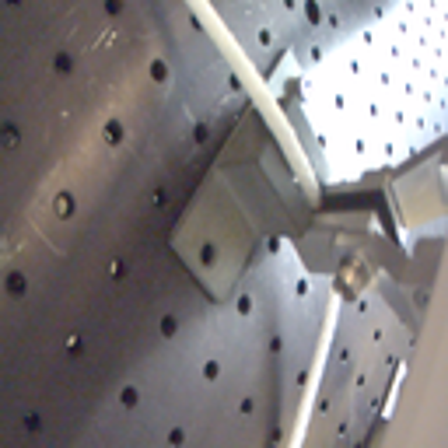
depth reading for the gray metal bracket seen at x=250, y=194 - 13.2 centimetres
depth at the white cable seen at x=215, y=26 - 11.2 centimetres
